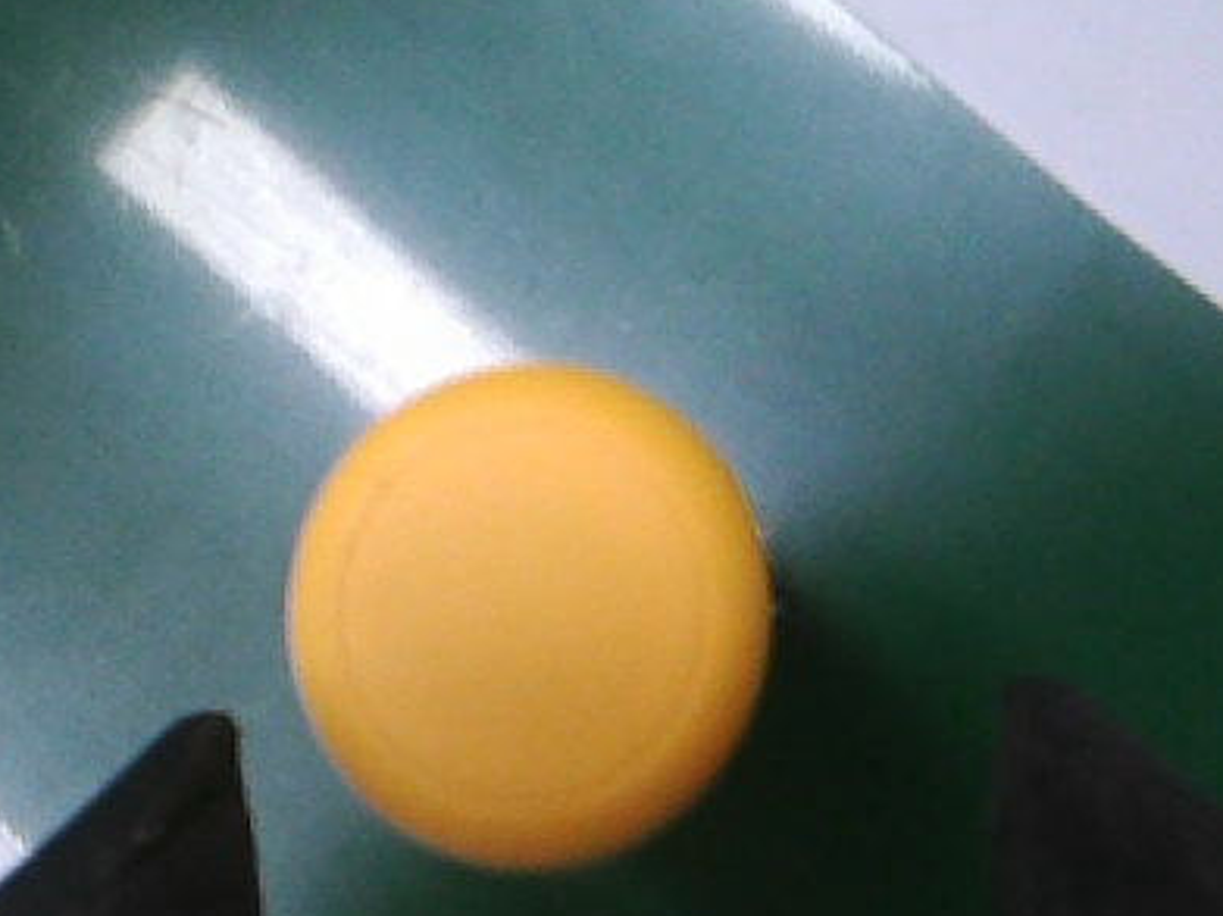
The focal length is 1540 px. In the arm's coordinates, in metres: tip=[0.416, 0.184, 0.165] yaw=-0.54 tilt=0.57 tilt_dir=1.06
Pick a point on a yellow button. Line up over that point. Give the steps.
Yellow button: at (530, 611)
Going straight down, the gripper lands at: (645, 819)
Offset right in the image ≈ -0.008 m
Offset up in the image ≈ 0.016 m
Image right, in the arm's axes = (cos(yaw), sin(yaw)) = (cos(-0.54), sin(-0.54)) = (0.858, -0.514)
Image up, in the arm's axes = (-sin(yaw), cos(yaw)) = (0.514, 0.858)
Move = offset right × image right + offset up × image up = -0.008 × (0.858, -0.514) + 0.016 × (0.514, 0.858) = (0.001, 0.018) m
New position = tip + move = (0.416, 0.184) + (0.001, 0.018) = (0.417, 0.202) m
Length of the move = √(0.001² + 0.018²) = 0.018 m
Lined up before the move (within 0.02 m)? 0.018 < 0.02, so yes
